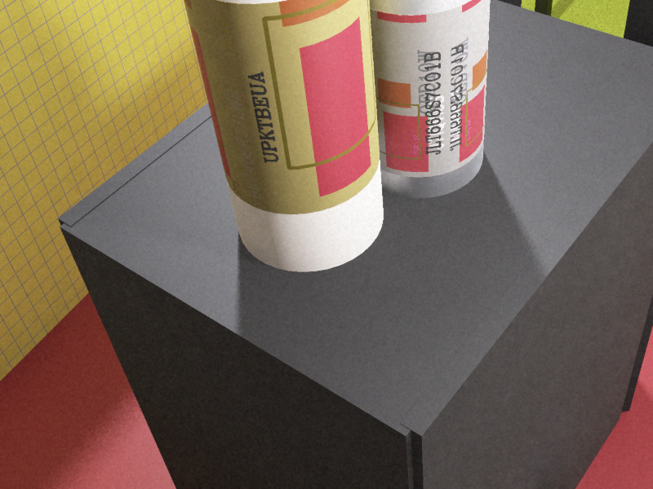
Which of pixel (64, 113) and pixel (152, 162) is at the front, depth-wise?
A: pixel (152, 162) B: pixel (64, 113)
A
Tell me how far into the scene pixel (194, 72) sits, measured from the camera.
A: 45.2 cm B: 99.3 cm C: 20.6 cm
B
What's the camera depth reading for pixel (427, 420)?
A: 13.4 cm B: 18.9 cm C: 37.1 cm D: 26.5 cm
C
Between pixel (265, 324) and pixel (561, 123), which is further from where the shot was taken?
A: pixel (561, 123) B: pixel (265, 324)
A
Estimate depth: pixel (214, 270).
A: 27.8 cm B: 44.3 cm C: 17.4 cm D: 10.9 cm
B
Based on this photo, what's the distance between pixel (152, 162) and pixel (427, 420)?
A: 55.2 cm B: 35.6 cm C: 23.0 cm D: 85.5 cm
C
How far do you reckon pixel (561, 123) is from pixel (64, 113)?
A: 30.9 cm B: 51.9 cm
B
